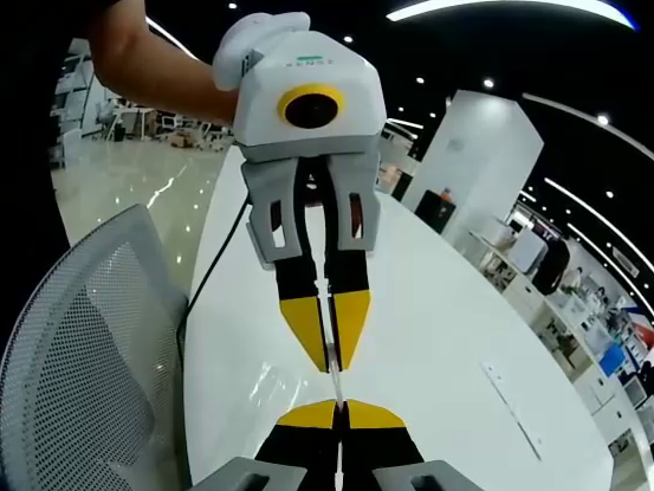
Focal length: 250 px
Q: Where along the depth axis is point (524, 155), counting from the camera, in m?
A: roughly 2.100m
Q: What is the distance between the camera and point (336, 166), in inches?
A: roughly 5.8in
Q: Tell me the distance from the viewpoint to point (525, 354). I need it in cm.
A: roughly 57.2cm
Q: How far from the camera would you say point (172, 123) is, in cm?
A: roughly 334.5cm
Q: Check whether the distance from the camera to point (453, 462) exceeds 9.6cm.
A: yes
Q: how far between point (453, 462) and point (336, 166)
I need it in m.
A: roughly 0.400m
